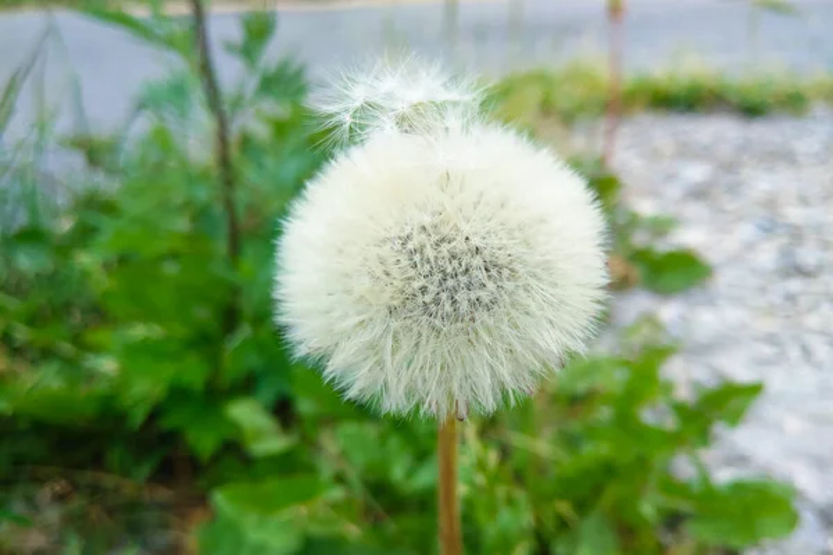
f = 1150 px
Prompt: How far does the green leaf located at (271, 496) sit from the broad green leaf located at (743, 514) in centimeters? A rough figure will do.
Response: 13

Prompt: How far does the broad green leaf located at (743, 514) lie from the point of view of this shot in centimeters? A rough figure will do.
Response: 32

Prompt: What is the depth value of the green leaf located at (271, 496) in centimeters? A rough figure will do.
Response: 32

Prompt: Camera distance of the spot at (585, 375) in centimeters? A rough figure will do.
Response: 36

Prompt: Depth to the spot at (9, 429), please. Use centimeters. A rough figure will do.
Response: 38

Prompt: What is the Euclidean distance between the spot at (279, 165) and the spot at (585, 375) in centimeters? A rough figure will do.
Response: 13

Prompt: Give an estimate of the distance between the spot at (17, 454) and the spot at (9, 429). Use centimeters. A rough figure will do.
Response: 1

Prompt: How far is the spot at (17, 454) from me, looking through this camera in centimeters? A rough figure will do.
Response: 38

